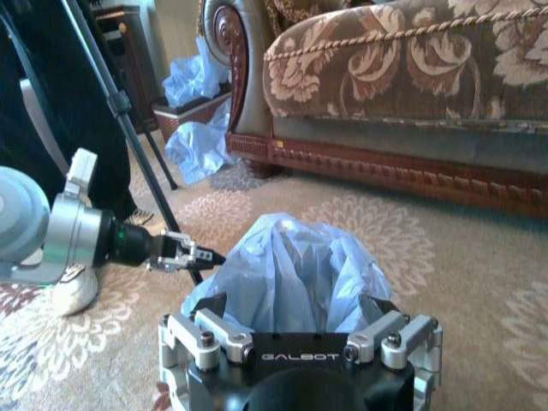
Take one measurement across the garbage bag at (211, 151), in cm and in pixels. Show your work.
Real size ≈ 26.5 cm
Opposite edges: (195, 122), (220, 167)
Size in the image = √((220 - 195)² + (167 - 122)²) = 51 px
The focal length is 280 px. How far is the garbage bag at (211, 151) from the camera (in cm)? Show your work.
Distance from the camera = focal length × real size / size in the image = 280 × 26.5 / 51 = 145.5 cm
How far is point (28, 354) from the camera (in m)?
0.73
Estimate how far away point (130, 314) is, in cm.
78.1
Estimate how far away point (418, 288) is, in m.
0.70
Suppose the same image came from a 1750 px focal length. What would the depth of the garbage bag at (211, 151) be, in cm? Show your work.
Distance from the camera = focal length × real size / size in the image = 1750 × 26.5 / 51 = 909.3 cm
